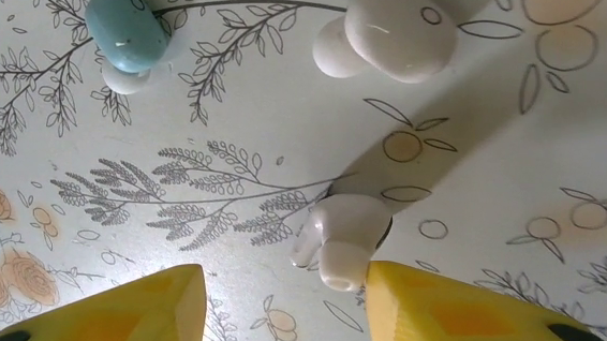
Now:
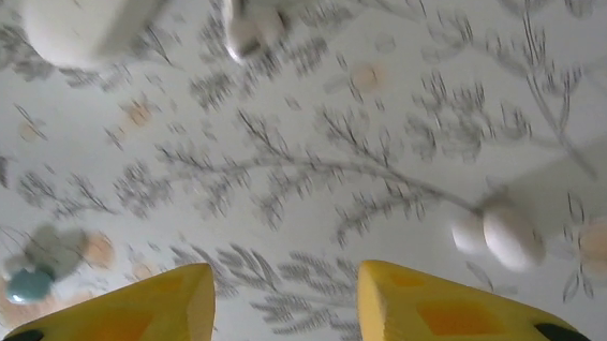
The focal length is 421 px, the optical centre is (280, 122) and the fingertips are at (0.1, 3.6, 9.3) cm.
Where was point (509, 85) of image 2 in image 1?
out of view
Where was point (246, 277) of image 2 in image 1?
[127, 193]
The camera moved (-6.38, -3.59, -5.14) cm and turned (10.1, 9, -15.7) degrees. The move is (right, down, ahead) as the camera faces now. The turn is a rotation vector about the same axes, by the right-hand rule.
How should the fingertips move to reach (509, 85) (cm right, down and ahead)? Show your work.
Match in image 1: out of view, so can't triangulate
Estimated depth ~ 13.8 cm
Right of the camera = (x - centre x) * depth / focal length = (509 - 280) * 13.8 / 421 = 7.5 cm
Down from the camera = (y - centre y) * depth / focal length = (85 - 122) * 13.8 / 421 = -1.2 cm
Offset = (right, down, depth) - fingertips = (7.5, -1.2, 13.8) - (0.1, 3.6, 9.3) = (7.4, -4.8, 4.5) cm
Between the fingers? no
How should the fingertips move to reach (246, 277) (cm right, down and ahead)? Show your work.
Match in image 1: (127, 193)
Lens distortion: small
Without the rotation = (127, 193) rotated by (-10.1, -9, 15.7) degrees = (13, 220)
Parallax in x = 13 - 246 = -233 px
Pixels from centre = 13 - 280 = -267 px
Depth = (focal length * move right - pixels from centre * move ahead) / parallax = (421 * (-6.38) - (-267) * (-5.14)) / (-233) = (-2685.98 - 1372.38) / (-233) = -4058.36 / (-233) = 17.4 cm
Right of the camera = (x - centre x) * depth / focal length = (246 - 280) * 17.4 / 421 = -1.4 cm
Down from the camera = (y - centre y) * depth / focal length = (277 - 122) * 17.4 / 421 = 6.4 cm
Offset = (right, down, depth) - fingertips = (-1.4, 6.4, 17.4) - (0.1, 3.6, 9.3) = (-1.5, 2.8, 8.1) cm
Between the fingers? no
